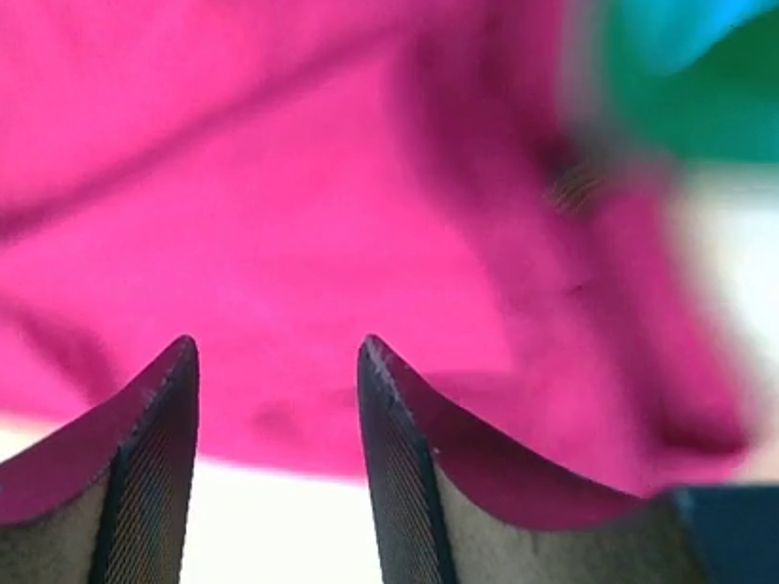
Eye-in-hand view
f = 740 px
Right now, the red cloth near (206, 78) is 9 cm from the gripper tips.
